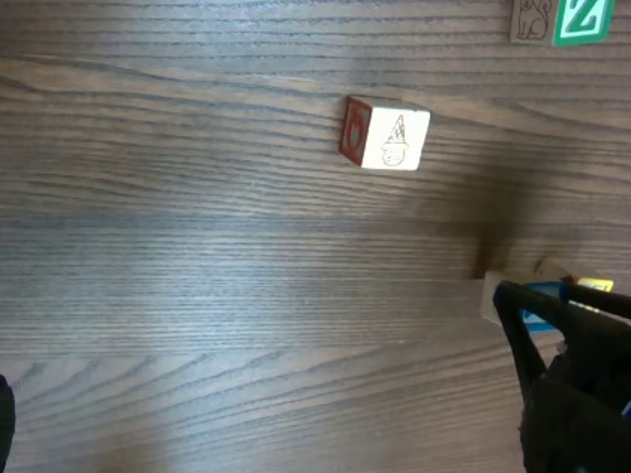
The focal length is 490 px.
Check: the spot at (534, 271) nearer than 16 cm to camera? No.
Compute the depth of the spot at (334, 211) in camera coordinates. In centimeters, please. 27.6 cm.
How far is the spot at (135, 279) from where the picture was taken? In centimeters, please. 25.4 cm.
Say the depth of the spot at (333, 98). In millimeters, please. 247 mm.
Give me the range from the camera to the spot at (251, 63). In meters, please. 0.227 m.
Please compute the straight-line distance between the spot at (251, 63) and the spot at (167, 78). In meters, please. 0.040 m.
